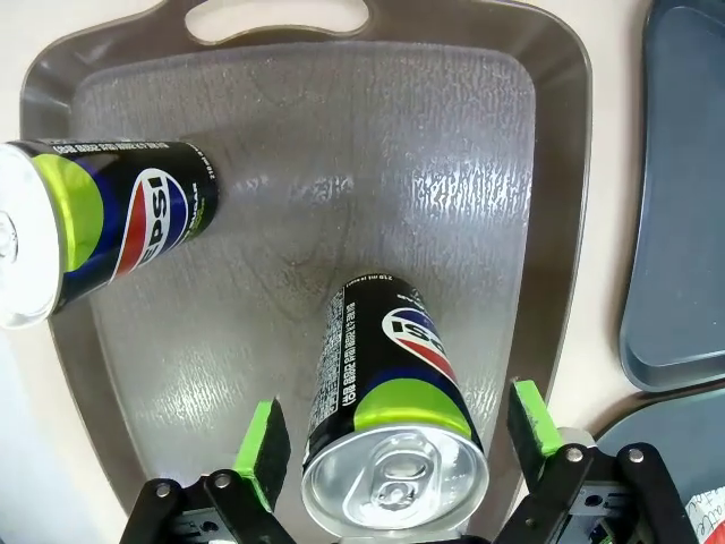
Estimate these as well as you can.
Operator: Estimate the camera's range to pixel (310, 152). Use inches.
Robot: 7.1 in
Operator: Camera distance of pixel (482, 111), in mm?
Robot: 175 mm
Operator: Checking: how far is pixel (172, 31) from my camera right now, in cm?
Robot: 14.9 cm
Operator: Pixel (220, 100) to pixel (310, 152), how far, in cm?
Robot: 5.2 cm
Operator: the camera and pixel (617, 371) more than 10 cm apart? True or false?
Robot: True
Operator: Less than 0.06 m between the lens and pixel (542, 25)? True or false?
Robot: False
